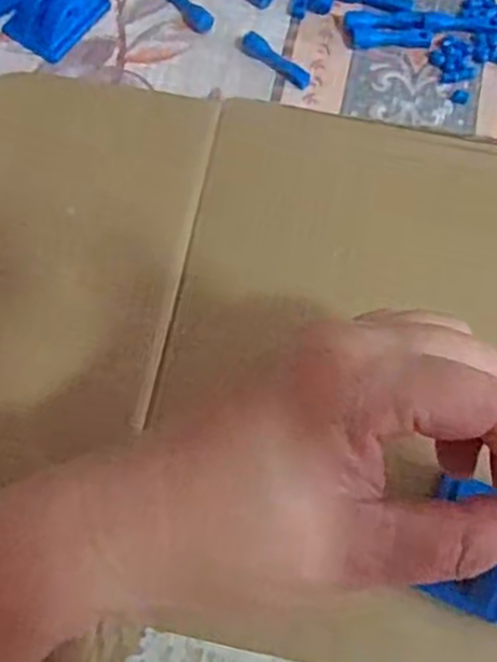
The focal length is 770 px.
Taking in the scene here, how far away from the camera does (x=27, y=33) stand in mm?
361

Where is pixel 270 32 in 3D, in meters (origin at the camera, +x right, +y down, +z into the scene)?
(0.010, -0.144, 0.358)

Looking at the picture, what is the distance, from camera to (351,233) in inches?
12.83

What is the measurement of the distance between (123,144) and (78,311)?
0.081 metres

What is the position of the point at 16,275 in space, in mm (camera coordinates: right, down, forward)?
(-95, -24, 317)

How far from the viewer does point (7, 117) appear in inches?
13.49

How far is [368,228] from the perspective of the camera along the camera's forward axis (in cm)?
32.6

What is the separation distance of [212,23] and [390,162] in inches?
4.42

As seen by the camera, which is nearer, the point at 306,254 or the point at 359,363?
the point at 359,363

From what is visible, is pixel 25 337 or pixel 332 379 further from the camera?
pixel 25 337

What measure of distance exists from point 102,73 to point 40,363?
0.472 ft

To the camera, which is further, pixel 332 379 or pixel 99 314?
pixel 99 314

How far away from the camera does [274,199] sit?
1.082 feet

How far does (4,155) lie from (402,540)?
239 millimetres

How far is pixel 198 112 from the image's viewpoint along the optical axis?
1.124ft

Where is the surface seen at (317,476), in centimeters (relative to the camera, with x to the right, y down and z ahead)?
(1.7, 3.5, 19.0)

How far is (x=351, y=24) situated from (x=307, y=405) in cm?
23.8

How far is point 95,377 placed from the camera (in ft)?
1.008

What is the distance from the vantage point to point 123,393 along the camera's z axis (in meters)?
0.308

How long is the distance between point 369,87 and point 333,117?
25 mm

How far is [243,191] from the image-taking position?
331 mm
